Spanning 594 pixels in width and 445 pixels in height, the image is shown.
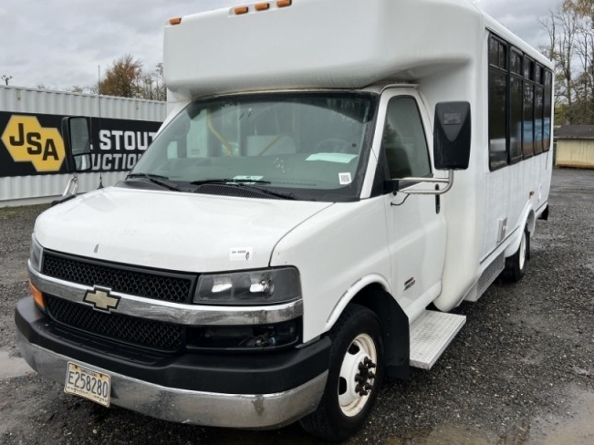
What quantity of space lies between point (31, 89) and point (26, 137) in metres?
1.20

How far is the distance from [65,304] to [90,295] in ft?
1.28

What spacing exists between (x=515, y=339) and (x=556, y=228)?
685cm

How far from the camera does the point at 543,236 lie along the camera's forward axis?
1018 centimetres

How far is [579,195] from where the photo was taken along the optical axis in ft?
58.9

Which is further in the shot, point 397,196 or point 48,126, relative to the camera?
point 48,126

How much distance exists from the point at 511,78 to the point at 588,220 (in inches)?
325

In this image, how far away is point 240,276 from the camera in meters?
2.57

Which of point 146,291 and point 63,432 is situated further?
point 63,432

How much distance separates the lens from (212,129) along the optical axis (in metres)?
4.02

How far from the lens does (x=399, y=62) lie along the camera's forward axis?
3559 millimetres

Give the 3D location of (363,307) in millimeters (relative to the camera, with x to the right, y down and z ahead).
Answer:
(390, 500, 3263)

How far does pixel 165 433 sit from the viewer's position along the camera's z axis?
11.4 feet

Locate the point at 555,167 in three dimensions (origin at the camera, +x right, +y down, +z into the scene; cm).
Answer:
(1585, -340, 3432)

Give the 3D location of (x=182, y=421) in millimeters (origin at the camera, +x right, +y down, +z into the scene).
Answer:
(-549, 957, 2652)

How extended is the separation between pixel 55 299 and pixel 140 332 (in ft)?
2.29

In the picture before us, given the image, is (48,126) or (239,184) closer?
(239,184)

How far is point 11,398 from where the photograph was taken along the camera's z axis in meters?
3.89

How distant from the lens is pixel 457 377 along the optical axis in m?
4.31

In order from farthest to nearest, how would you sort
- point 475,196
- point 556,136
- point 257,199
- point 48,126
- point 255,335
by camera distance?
point 556,136, point 48,126, point 475,196, point 257,199, point 255,335

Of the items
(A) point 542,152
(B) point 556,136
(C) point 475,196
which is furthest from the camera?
(B) point 556,136

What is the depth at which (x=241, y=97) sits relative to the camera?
4.07m

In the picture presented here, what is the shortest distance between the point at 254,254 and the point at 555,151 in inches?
1444
